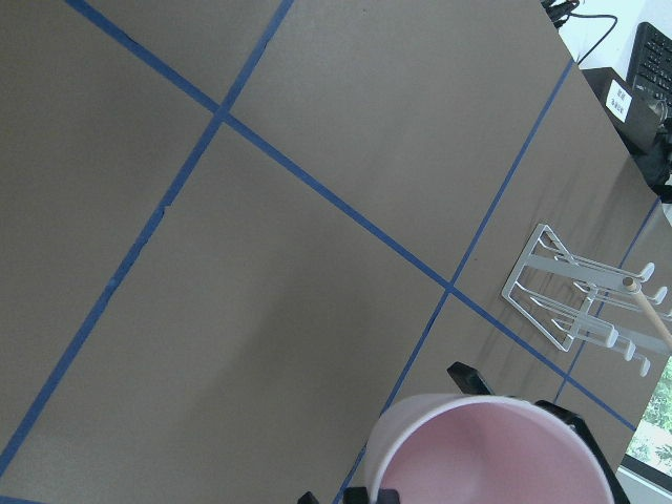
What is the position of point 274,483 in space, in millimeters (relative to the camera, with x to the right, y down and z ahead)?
(-74, 274, 585)

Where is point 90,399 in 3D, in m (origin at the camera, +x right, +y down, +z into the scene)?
(-0.226, 0.133, 0.448)

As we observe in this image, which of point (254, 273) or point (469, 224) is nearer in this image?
point (254, 273)

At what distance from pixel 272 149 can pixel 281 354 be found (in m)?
0.227

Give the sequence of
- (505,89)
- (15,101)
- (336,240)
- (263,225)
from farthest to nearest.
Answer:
(505,89) > (336,240) > (263,225) > (15,101)

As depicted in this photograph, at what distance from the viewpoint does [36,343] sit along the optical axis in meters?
0.414

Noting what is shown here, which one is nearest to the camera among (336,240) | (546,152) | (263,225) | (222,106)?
(222,106)

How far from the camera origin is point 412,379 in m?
0.681

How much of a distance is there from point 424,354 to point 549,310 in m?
0.247

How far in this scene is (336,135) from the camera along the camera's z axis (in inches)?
21.08

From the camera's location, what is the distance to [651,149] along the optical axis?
1030 millimetres

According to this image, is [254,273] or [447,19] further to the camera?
[447,19]

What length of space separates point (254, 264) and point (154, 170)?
5.36 inches

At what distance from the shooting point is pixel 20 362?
41.0 centimetres

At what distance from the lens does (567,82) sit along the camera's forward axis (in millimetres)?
738

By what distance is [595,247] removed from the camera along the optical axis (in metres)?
0.878

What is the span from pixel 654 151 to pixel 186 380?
105.2cm

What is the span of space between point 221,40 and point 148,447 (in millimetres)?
400

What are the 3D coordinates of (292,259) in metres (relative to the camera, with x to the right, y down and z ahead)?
(-0.049, 0.005, 0.537)

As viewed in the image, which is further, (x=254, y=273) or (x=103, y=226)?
(x=254, y=273)

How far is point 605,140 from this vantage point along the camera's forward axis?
0.826 meters

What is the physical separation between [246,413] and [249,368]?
0.175ft

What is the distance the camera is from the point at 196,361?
498 mm
